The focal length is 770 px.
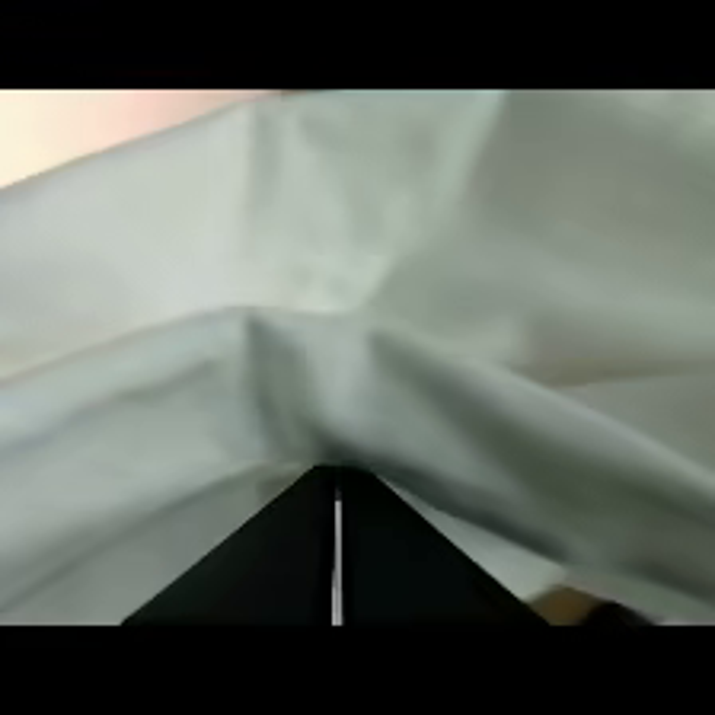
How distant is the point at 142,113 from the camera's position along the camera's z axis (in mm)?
140

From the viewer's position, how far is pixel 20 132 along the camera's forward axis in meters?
0.128

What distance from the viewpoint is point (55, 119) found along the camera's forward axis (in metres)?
0.131

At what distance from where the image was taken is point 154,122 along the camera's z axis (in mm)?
141
